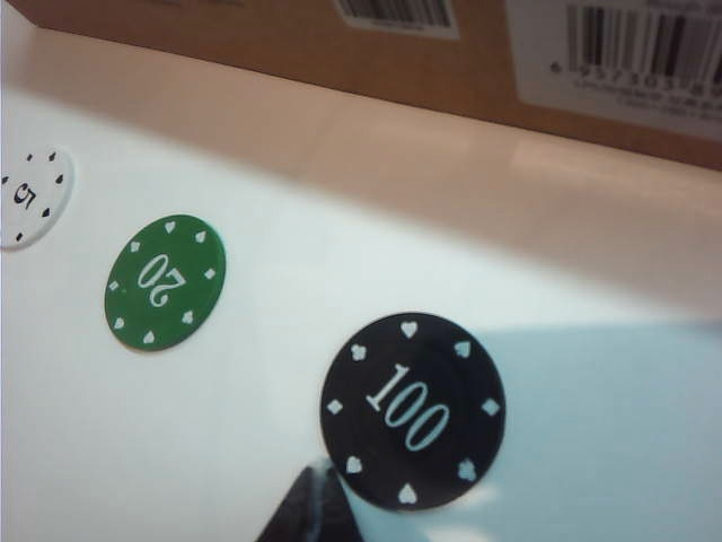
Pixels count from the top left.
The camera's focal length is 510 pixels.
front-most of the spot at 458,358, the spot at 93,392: spot at 458,358
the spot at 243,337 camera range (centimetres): 12.7
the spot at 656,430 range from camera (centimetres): 8.9
